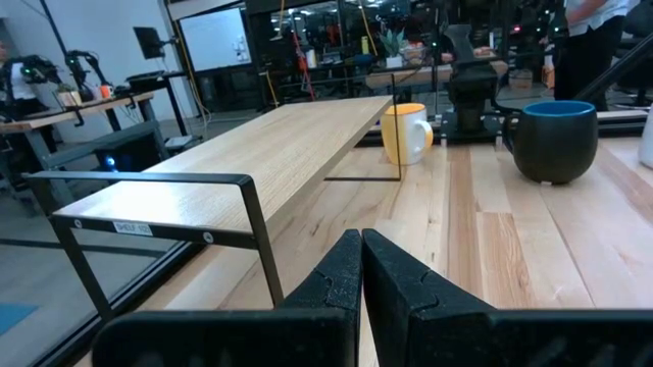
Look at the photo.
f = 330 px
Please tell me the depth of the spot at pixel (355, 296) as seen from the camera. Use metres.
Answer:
0.064 m
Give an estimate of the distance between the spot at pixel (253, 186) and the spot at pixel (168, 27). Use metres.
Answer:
5.635 m
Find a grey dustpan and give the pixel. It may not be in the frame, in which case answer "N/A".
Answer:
N/A
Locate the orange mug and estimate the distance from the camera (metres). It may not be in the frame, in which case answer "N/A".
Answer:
(406, 133), 0.588 m
